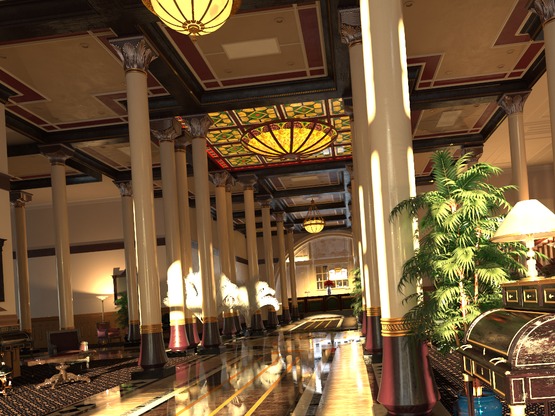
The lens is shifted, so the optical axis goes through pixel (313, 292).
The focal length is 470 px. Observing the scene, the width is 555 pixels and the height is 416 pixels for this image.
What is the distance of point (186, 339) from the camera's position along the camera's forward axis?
11.7 metres

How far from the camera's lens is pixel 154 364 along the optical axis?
8047 mm

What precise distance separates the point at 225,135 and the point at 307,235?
1968 centimetres

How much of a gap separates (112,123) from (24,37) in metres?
4.57

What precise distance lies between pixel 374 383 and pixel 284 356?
13.1ft

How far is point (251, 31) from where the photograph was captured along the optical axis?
28.7 feet

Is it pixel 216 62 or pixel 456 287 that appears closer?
pixel 456 287

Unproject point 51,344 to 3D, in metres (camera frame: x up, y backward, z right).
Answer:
(-1.09, -9.71, -5.40)

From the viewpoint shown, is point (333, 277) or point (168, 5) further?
point (333, 277)

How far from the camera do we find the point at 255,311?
1681cm

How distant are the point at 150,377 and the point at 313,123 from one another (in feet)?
28.0

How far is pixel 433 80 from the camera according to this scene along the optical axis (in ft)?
37.2

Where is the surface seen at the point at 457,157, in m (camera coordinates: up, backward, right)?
(5.22, -18.35, 5.50)

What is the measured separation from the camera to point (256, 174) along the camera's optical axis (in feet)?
57.7

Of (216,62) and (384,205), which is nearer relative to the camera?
(384,205)

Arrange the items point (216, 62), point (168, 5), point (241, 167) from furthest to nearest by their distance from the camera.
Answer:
point (241, 167)
point (216, 62)
point (168, 5)

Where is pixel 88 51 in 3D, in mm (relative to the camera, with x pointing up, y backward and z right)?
(4590, -8980, -4372)

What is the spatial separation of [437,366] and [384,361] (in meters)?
3.31

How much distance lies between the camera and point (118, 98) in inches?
435

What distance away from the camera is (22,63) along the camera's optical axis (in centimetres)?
923

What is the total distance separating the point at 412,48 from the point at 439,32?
2.22 feet

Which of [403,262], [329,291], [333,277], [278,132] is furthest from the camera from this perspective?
[333,277]

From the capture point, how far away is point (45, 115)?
11.6 meters
